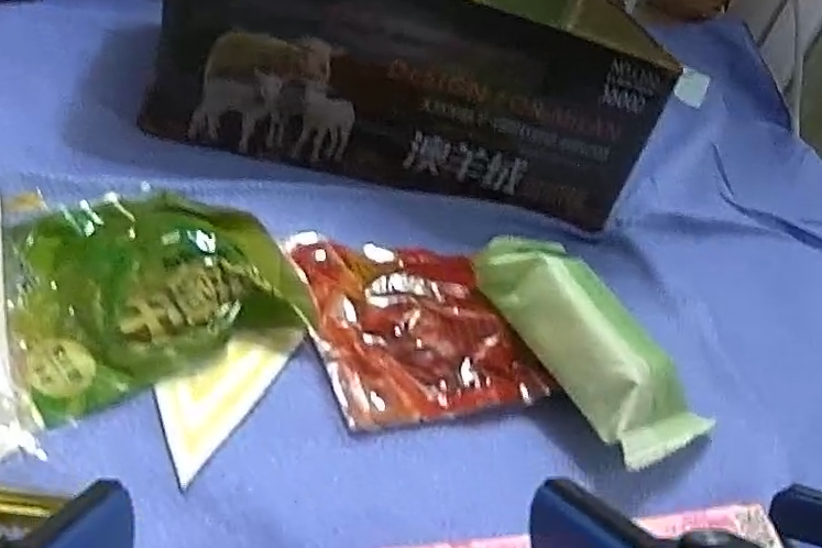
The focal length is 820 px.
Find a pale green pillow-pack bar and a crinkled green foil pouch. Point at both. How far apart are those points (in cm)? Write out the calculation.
Pale green pillow-pack bar: at (588, 354), depth ≈ 24.1 cm
Crinkled green foil pouch: at (148, 305), depth ≈ 21.7 cm
Difference in the image plane ≈ 12.8 cm
Depth difference = 24.1 - 21.7 = 2.4 cm
Straight-line distance = √(difference in the image plane² + depth difference²) = √(12.8² + 2.4²) = 13.0 cm
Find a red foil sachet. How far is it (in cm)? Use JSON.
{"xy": [423, 332], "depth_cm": 24.9}
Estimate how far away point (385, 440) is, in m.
0.222
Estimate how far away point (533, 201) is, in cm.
33.5
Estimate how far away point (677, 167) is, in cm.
40.6
